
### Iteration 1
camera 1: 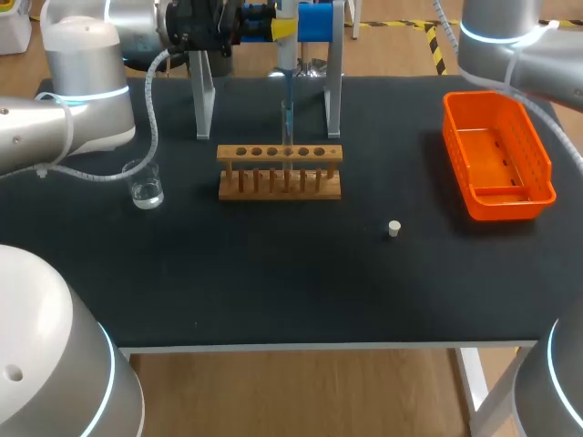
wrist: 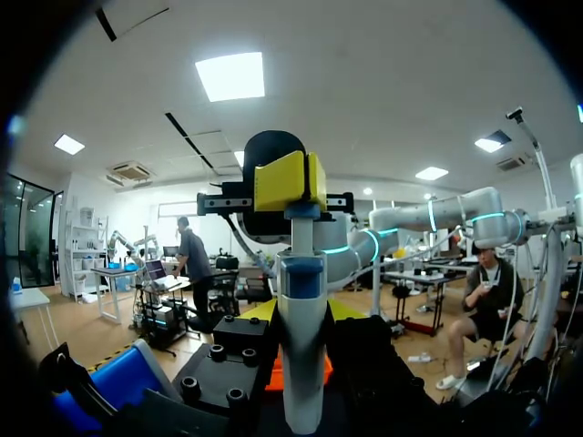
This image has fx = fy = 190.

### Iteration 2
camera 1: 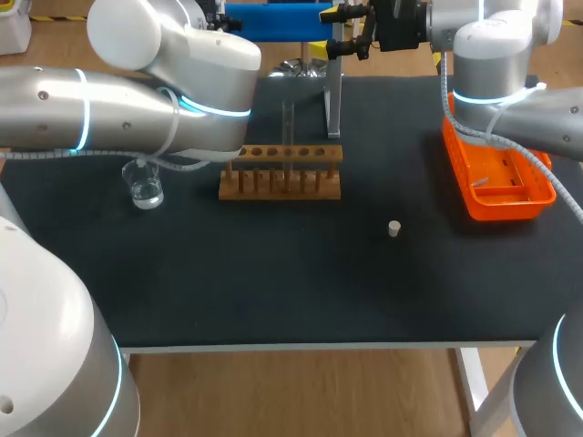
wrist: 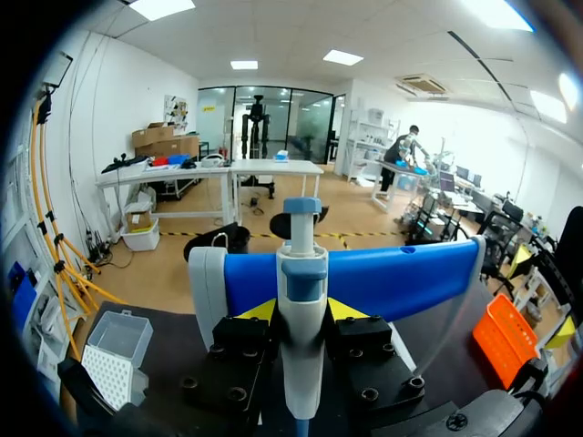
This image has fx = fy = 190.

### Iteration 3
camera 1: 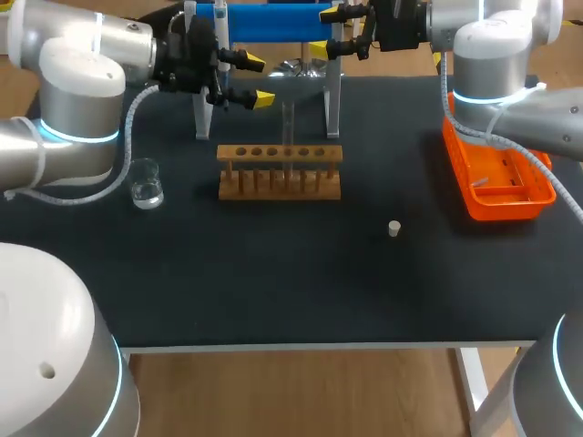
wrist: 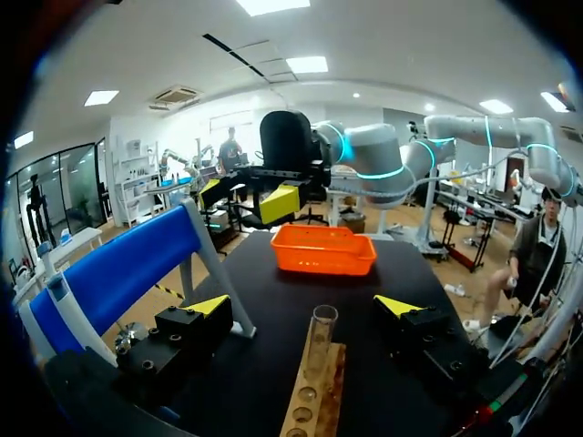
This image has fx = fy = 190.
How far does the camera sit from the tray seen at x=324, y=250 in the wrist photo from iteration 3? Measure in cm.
50 cm
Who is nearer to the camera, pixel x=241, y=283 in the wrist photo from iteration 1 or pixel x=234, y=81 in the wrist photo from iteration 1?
pixel x=234, y=81 in the wrist photo from iteration 1
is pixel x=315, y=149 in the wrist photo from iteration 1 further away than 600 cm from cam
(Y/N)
N
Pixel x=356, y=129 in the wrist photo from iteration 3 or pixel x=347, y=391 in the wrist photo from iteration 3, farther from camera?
pixel x=356, y=129 in the wrist photo from iteration 3
